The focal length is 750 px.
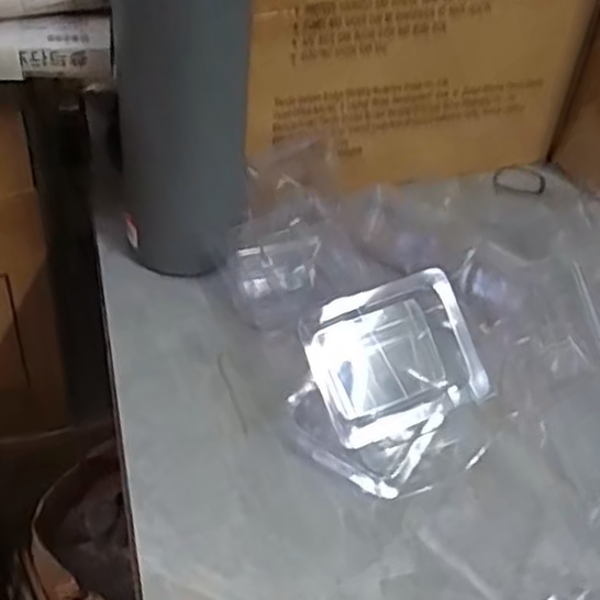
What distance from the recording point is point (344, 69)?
1.818 feet

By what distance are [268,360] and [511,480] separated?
152 millimetres

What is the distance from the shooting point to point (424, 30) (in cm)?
55.1

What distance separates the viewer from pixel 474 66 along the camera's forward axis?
1.918 feet

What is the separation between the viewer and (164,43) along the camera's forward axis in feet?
1.476

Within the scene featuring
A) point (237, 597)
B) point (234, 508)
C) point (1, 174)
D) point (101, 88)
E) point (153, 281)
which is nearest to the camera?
point (237, 597)

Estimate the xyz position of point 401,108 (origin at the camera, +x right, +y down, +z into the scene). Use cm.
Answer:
(7.7, -14.9, 58.5)

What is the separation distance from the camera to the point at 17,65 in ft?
1.486

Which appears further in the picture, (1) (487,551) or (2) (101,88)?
(2) (101,88)

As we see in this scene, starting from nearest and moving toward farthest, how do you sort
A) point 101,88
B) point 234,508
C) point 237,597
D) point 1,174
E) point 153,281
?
1. point 237,597
2. point 234,508
3. point 153,281
4. point 1,174
5. point 101,88

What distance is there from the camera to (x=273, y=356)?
0.470m

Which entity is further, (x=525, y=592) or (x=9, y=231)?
(x=9, y=231)

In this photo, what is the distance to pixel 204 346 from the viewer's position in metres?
0.479

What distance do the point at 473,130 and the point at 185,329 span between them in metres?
0.301

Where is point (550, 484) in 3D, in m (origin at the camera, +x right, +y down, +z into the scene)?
(0.129, 0.096, 0.415)

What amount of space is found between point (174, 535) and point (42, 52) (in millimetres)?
302

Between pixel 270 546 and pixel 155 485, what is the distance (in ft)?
0.231

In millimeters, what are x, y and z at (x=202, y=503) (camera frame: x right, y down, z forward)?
(-52, 106, 394)

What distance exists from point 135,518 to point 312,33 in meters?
0.342

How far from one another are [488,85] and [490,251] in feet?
0.445

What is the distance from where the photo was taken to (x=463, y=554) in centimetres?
38.4

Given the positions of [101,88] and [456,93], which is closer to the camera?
[456,93]

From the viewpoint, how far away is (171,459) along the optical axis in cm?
41.4
